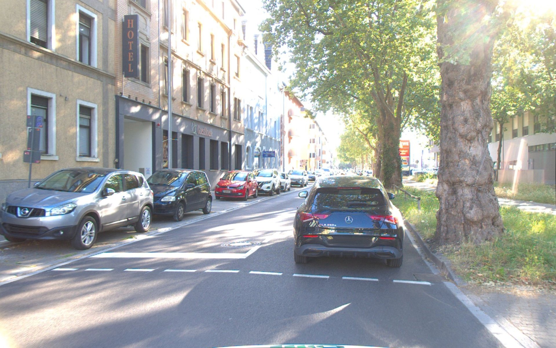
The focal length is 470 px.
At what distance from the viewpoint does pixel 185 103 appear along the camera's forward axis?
1064 inches

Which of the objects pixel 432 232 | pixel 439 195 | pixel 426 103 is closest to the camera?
pixel 439 195

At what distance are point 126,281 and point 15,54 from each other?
405 inches

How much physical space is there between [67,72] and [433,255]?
13.8m

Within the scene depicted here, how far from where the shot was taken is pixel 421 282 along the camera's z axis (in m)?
6.61

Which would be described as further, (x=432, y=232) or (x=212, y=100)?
(x=212, y=100)

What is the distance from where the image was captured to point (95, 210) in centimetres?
984

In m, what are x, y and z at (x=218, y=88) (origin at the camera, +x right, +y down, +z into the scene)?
(-4.60, -5.63, 33.46)

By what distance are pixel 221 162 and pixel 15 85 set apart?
22.0m

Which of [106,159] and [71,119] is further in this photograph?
[106,159]

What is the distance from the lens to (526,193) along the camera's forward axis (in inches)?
850

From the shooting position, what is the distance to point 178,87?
26.3 meters

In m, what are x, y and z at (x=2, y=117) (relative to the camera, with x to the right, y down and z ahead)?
(-8.04, -1.46, 13.41)

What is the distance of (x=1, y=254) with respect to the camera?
8.97m

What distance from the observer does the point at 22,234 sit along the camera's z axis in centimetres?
908

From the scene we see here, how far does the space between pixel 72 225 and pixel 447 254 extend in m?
7.06

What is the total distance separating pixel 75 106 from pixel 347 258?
526 inches

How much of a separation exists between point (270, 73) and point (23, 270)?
144 ft

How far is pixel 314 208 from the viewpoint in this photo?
6920 millimetres

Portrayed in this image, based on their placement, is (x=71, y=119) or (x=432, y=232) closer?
(x=432, y=232)

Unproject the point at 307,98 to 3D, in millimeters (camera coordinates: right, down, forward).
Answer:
(2301, -6308, 42609)

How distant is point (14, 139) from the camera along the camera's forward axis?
45.4 feet

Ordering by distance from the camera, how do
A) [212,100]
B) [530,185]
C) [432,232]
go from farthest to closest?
[212,100]
[530,185]
[432,232]
